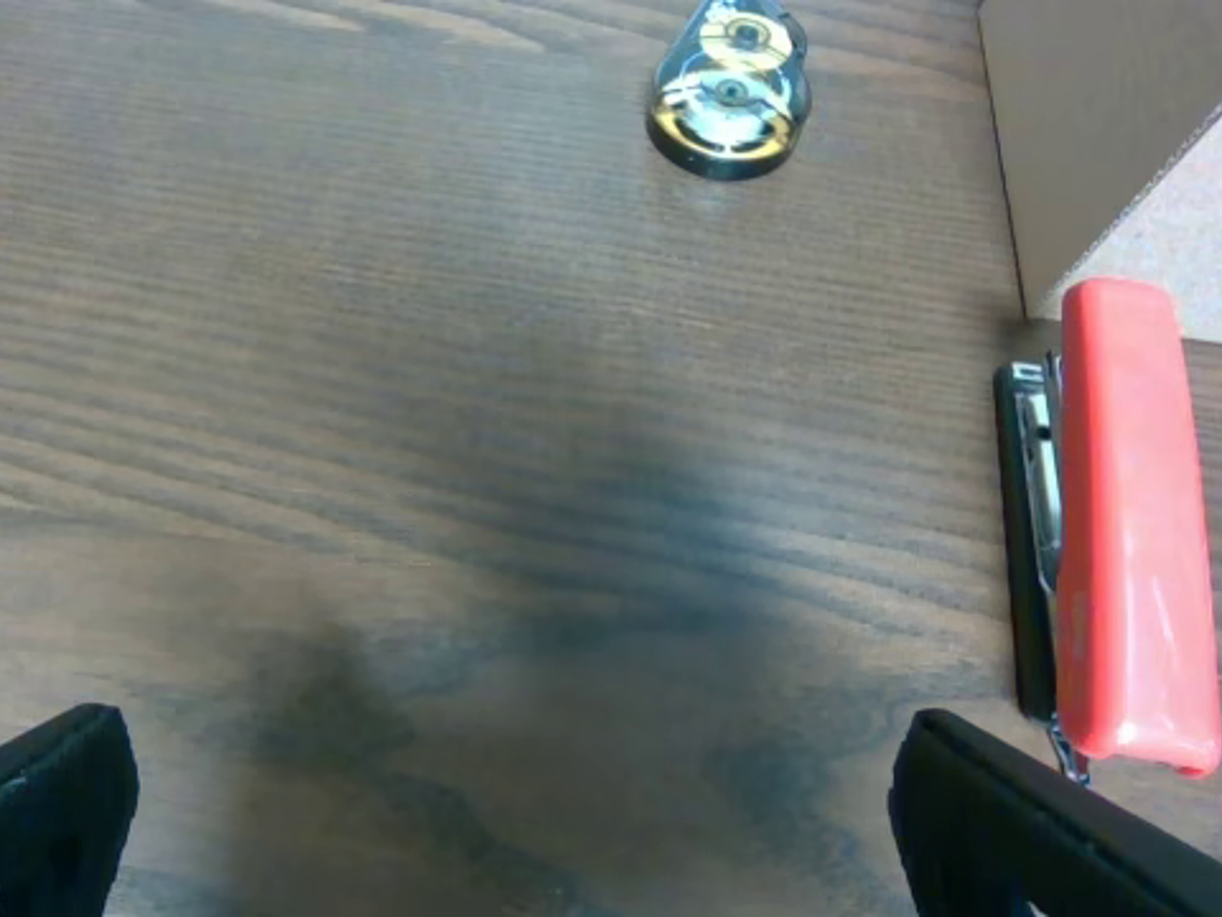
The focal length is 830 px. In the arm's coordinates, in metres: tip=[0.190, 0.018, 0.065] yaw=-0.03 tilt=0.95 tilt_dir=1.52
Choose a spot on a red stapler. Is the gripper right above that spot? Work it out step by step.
Red stapler: pixel (1098, 436)
Where the gripper would land: (491, 814)
Error right in the image: about 0.120 m
Error up in the image: about 0.067 m
Image right, in the arm's axes = (cos(yaw), sin(yaw)) = (cos(-0.03), sin(-0.03)) = (1.000, -0.030)
Image up, in the arm's axes = (-sin(yaw), cos(yaw)) = (0.030, 1.000)
Move = error right * image right + error up * image up = 0.120 * (1.000, -0.030) + 0.067 * (0.030, 1.000) = (0.122, 0.063) m
Goal = tip + move = (0.190, 0.018) + (0.122, 0.063) = (0.312, 0.081) m
Length of the move = sqrt(0.122^2 + 0.063^2) = 0.137 m
Lined up (within 0.02 m)? 0.137 >= 0.02, so no
